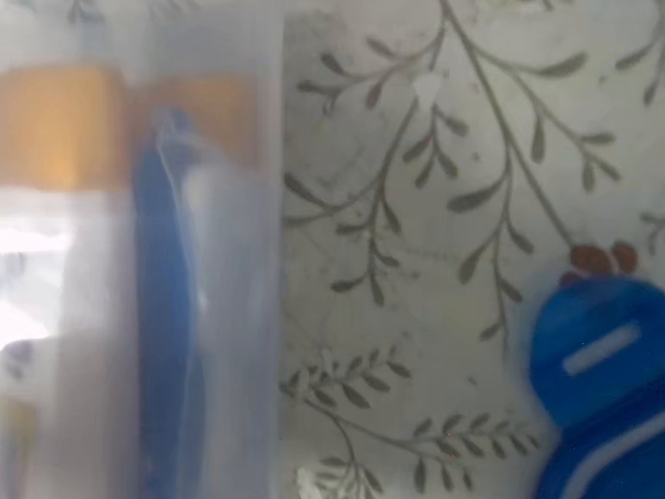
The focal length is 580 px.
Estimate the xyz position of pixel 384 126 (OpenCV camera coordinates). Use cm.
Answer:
(1.1, -2.9, 15.5)

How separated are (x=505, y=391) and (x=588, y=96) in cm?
6.8

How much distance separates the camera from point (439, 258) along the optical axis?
0.518ft

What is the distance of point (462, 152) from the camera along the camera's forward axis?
6.20 inches

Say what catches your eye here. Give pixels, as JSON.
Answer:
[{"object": "blue toothbrush", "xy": [167, 403]}, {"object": "clear plastic jar", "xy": [81, 274]}]

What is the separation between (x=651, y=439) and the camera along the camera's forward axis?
0.520ft

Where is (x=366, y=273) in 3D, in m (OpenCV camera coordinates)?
(0.007, 0.005, 0.156)

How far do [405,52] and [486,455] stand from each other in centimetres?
9.4

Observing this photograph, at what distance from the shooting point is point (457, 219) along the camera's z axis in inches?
6.22

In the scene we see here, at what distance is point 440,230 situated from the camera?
0.517 ft

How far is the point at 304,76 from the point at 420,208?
42mm

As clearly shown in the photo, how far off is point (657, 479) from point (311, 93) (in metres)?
0.11

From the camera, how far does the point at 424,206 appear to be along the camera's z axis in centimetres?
15.7

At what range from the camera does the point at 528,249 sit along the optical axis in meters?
0.16

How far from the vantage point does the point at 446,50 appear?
0.16 meters
